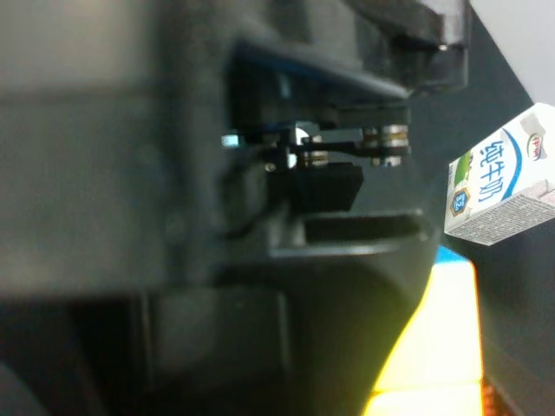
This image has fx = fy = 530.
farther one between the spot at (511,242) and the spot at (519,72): the spot at (519,72)
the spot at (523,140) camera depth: 36 cm
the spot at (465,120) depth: 46 cm
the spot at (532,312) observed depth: 42 cm
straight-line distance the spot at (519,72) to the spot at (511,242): 18 cm
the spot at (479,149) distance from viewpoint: 40 cm
